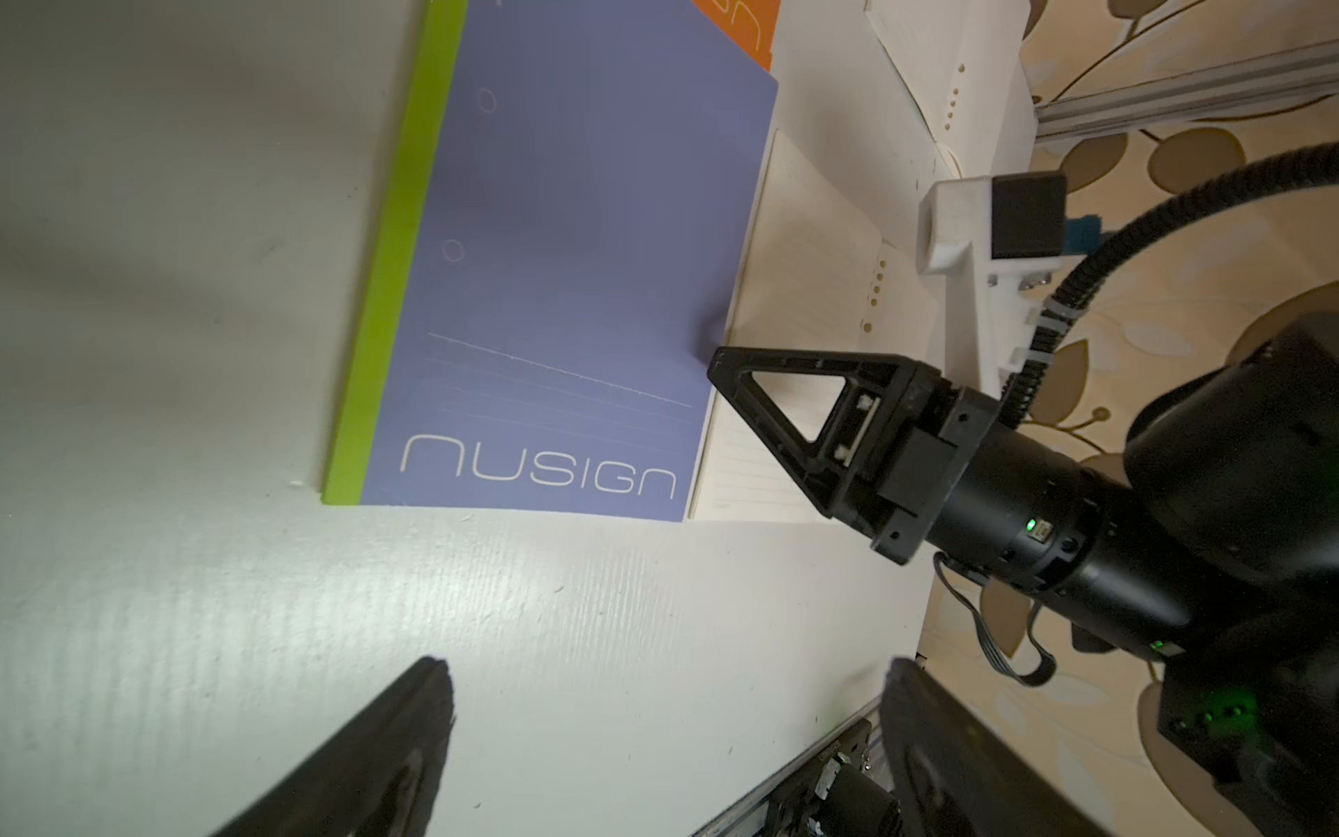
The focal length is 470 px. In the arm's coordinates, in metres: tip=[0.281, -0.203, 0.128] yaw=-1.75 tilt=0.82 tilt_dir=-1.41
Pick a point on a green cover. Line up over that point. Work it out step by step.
Green cover: at (439, 44)
Where the gripper would land: (451, 513)
Error right in the picture ~ 0.009 m (as if seen from straight overhead; perspective puts the point's pixel left of the landing spot)
Error up in the picture ~ 0.144 m
Picture right, in the arm's axes = (cos(yaw), sin(yaw)) = (cos(-1.75), sin(-1.75)) = (-0.178, -0.984)
Picture up, in the arm's axes = (-sin(yaw), cos(yaw)) = (0.984, -0.178)
Move = error right * picture right + error up * picture up = 0.009 * (-0.178, -0.984) + 0.144 * (0.984, -0.178) = (0.140, -0.034) m
Goal = tip + move = (0.281, -0.203) + (0.140, -0.034) = (0.421, -0.237) m
Distance to move = sqrt(0.140**2 + (-0.034)**2) = 0.144 m
Lined up before the move (within 0.02 m)? 0.144 >= 0.02, so no
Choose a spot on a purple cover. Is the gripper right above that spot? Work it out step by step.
Purple cover: at (583, 231)
Where the gripper would land: (451, 513)
Error right in the picture ~ 0.059 m
Error up in the picture ~ 0.098 m
Picture right, in the arm's axes = (cos(yaw), sin(yaw)) = (cos(-1.75), sin(-1.75)) = (-0.178, -0.984)
Picture up, in the arm's axes = (-sin(yaw), cos(yaw)) = (0.984, -0.178)
Move = error right * picture right + error up * picture up = 0.059 * (-0.178, -0.984) + 0.098 * (0.984, -0.178) = (0.086, -0.075) m
Goal = tip + move = (0.281, -0.203) + (0.086, -0.075) = (0.367, -0.278) m
Distance to move = sqrt(0.086**2 + (-0.075)**2) = 0.114 m
Lined up (within 0.02 m)? 0.114 >= 0.02, so no
